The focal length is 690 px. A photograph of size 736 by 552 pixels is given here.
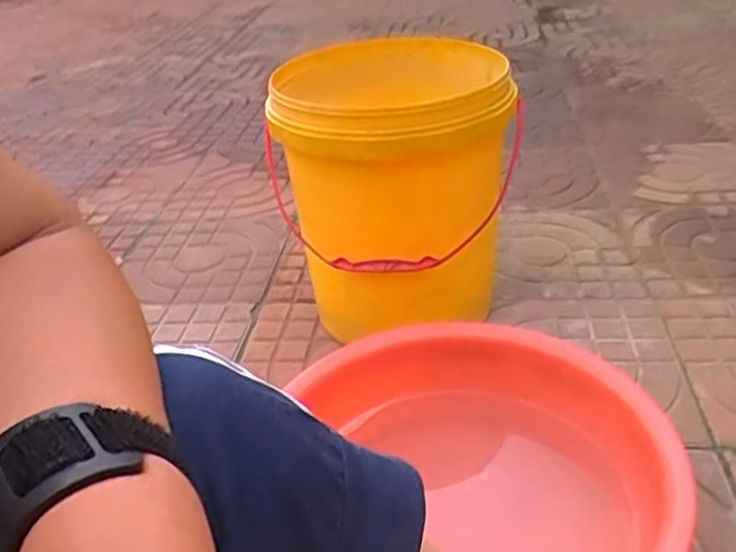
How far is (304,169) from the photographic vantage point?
81.8 cm

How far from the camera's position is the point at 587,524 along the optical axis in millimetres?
695

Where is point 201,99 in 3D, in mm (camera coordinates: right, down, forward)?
(-487, -517, 2031)

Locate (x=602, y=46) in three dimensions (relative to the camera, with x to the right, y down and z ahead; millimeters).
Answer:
(576, -566, 1687)

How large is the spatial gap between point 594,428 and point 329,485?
48.9cm

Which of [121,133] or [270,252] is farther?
[121,133]

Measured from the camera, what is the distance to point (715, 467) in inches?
27.74

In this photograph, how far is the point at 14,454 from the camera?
172mm

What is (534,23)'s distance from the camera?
2.159 m

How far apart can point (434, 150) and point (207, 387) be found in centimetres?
51.8

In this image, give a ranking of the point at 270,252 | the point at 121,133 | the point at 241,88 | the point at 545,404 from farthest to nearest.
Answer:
1. the point at 241,88
2. the point at 121,133
3. the point at 270,252
4. the point at 545,404

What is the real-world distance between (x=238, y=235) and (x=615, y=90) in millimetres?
909

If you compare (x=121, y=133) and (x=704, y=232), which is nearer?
(x=704, y=232)

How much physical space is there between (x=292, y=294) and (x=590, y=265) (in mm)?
460

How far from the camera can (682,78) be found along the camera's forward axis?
1.511 m

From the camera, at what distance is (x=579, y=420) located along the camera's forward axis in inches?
27.96

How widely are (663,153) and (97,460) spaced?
50.00 inches

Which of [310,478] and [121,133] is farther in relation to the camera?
[121,133]

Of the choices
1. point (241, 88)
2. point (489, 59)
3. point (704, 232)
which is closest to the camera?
point (489, 59)

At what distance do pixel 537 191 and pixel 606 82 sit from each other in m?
0.522

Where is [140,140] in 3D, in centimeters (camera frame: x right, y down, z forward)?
(-57.0, -34.0, 173.9)

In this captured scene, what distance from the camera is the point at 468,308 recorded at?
89.6 centimetres

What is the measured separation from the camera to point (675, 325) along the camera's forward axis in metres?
0.900
